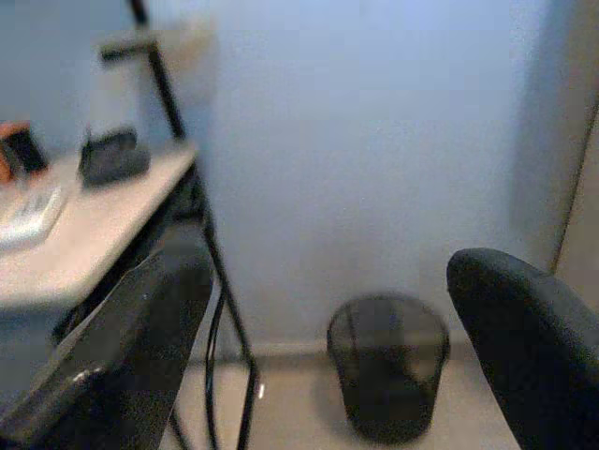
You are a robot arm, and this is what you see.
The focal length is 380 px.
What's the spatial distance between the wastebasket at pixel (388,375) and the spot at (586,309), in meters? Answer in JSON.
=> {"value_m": 0.938}
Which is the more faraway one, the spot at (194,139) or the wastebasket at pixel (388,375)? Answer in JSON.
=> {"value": "wastebasket at pixel (388,375)"}
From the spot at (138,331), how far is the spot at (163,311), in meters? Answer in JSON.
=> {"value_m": 0.008}
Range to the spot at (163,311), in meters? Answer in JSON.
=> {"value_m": 0.072}
